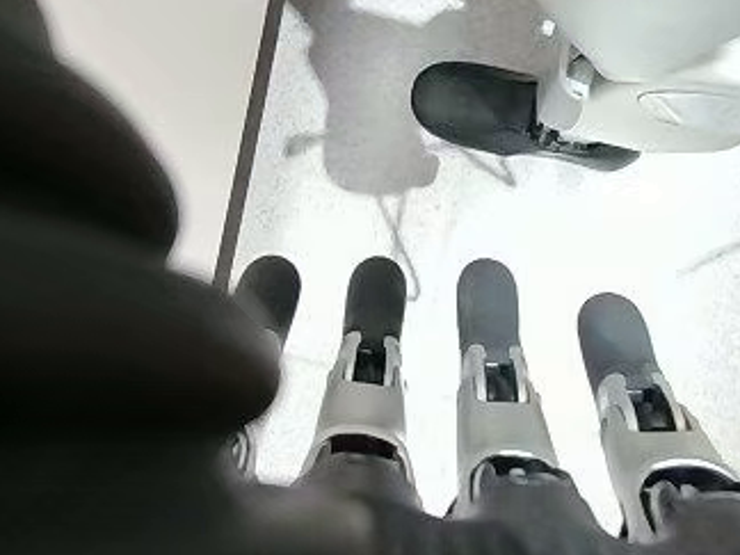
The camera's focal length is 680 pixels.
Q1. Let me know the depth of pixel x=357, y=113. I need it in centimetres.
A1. 55.0cm

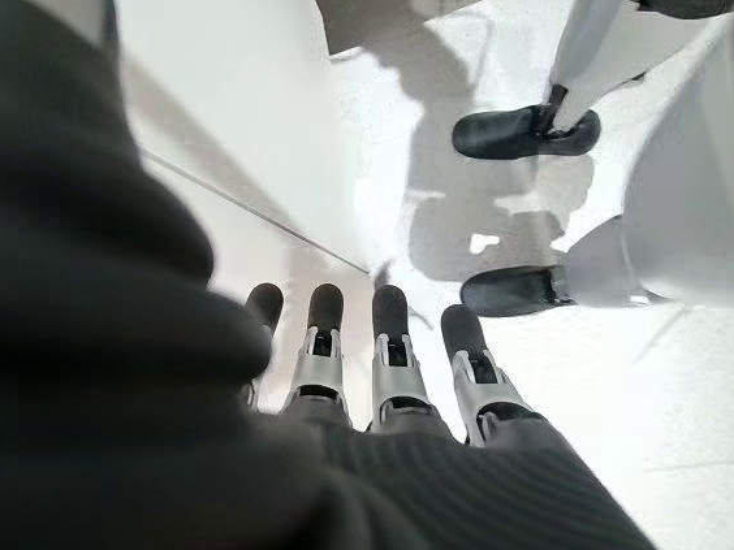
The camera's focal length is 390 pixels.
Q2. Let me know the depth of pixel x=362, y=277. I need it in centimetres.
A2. 48.4cm

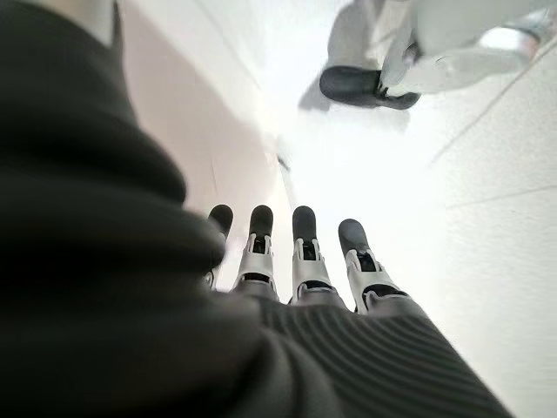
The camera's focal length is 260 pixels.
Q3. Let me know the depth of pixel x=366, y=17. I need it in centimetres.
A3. 47.4cm

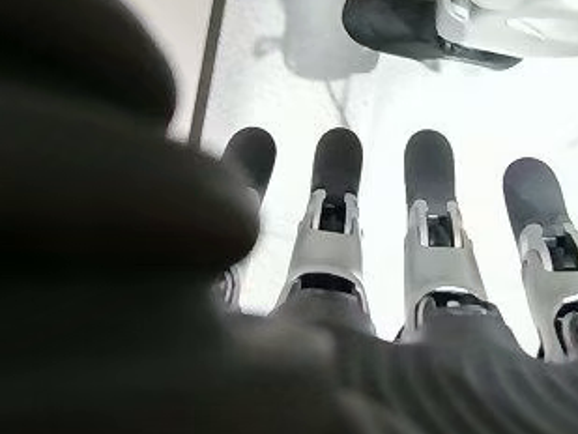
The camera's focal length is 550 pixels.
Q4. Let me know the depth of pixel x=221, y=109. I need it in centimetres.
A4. 56.1cm

